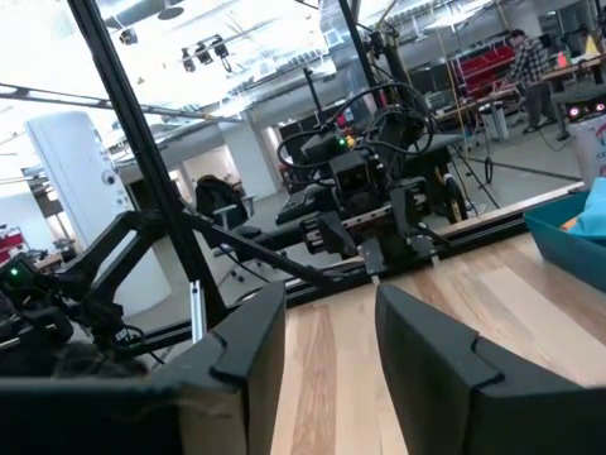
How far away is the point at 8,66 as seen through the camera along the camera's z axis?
3716 mm

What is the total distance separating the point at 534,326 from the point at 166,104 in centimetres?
509.8

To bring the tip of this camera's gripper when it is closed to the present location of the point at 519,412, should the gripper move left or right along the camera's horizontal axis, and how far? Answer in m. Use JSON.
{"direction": "right", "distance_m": 0.018}

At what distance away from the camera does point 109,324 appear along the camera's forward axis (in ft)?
2.657

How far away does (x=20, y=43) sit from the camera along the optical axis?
11.976 ft

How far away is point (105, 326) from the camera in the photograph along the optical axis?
0.807m

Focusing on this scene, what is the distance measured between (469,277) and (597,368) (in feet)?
0.854

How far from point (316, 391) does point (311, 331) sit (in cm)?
15.6

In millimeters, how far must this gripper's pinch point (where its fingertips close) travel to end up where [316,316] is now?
585

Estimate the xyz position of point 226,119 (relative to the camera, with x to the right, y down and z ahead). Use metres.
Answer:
(-0.931, -1.310, 4.969)

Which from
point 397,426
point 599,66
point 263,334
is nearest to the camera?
point 263,334

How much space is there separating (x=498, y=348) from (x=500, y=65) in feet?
17.677

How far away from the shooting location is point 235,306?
0.810 meters

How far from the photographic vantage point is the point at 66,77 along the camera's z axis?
408.4 cm

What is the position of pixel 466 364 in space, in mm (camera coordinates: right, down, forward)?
(25, 21, 64)

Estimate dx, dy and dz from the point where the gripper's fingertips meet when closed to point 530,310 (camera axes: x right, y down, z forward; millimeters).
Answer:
(256, 77, 370)

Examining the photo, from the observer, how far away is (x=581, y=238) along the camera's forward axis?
0.456 meters

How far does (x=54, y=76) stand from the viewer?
4.015 metres

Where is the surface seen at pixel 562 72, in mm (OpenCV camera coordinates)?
(2813, -1679, 4504)

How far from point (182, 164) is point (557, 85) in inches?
171.94

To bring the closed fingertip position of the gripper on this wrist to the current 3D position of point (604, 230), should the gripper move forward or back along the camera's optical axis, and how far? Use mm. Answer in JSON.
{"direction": "forward", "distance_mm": 332}

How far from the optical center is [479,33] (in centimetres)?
456.9

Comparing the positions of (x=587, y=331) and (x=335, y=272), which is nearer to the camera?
(x=587, y=331)

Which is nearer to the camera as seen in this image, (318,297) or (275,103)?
(318,297)

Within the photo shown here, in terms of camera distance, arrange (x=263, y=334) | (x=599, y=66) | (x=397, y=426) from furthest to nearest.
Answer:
(x=599, y=66) → (x=397, y=426) → (x=263, y=334)

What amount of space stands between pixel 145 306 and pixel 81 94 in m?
2.354
